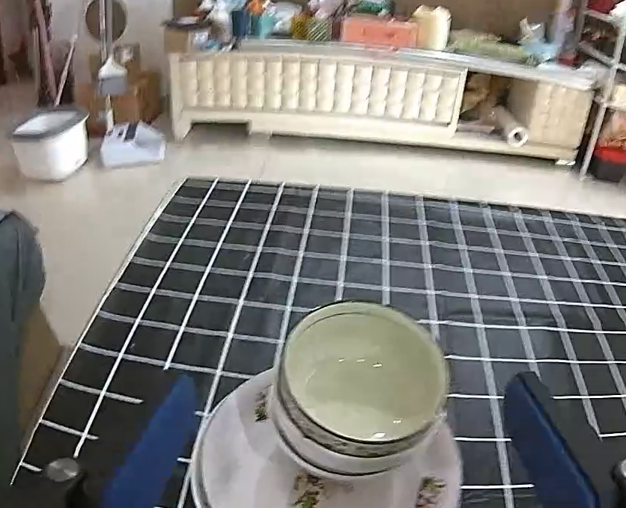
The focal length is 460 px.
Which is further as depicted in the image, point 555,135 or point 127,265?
point 555,135

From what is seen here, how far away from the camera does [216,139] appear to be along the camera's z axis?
1.83m

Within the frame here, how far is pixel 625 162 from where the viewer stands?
1668mm

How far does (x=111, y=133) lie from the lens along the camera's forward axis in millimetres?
1645

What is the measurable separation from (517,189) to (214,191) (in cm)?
134.8

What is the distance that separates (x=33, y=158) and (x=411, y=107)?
57.54 inches

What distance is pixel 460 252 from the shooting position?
0.56m

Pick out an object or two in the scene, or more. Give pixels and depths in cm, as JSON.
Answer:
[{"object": "white cabinet", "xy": [385, 99], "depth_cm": 169.5}, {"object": "bucket", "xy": [49, 141], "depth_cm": 140.9}, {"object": "black checked table", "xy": [564, 286], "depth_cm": 51.3}]

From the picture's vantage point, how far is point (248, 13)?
1537 millimetres

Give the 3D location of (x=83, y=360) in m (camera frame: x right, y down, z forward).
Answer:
(-0.225, 0.104, 0.400)

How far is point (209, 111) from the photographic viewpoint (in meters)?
1.77

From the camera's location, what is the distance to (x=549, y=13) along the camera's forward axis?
168.6cm

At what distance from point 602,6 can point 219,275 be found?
198.5 cm

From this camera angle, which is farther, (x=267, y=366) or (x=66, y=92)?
(x=66, y=92)

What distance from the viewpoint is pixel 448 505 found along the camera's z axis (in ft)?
0.86

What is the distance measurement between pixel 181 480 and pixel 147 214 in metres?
1.20

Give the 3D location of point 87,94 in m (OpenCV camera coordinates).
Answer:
(-0.960, -0.661, 1.684)

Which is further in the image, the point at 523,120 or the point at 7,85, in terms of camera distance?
the point at 7,85
